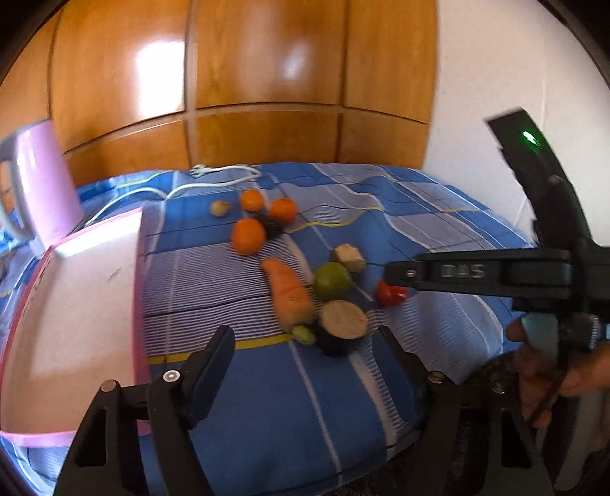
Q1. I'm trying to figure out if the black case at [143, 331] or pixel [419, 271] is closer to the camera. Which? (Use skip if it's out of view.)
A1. skip

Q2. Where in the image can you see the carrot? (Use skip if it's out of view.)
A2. [288, 295]

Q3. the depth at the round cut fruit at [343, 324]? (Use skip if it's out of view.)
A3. 0.150 meters

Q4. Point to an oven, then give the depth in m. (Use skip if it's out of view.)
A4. skip

